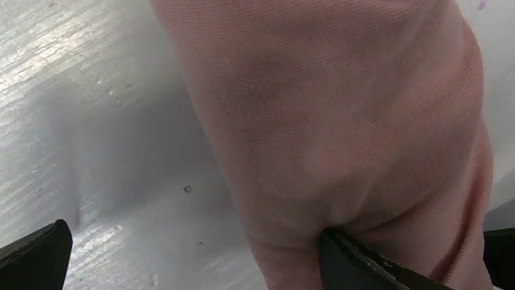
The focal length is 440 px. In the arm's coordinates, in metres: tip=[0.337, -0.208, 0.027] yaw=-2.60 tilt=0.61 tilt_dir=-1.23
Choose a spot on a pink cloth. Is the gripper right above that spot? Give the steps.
Pink cloth: pixel (326, 46)
Going straight down, the gripper lands at: (189, 217)
Error right in the picture: about 0.034 m
Error up in the picture: about 0.062 m
Picture right, in the arm's axes = (cos(yaw), sin(yaw)) = (cos(-2.60), sin(-2.60)) = (-0.857, -0.516)
Picture up, in the arm's axes = (-sin(yaw), cos(yaw)) = (0.516, -0.857)
Move = error right * picture right + error up * picture up = 0.034 * (-0.857, -0.516) + 0.062 * (0.516, -0.857) = (0.003, -0.071) m
Target = tip + move = (0.337, -0.208) + (0.003, -0.071) = (0.340, -0.279) m
Length of the move = sqrt(0.003^2 + (-0.071)^2) = 0.071 m
Lined up (within 0.02 m)? 0.071 >= 0.02, so no
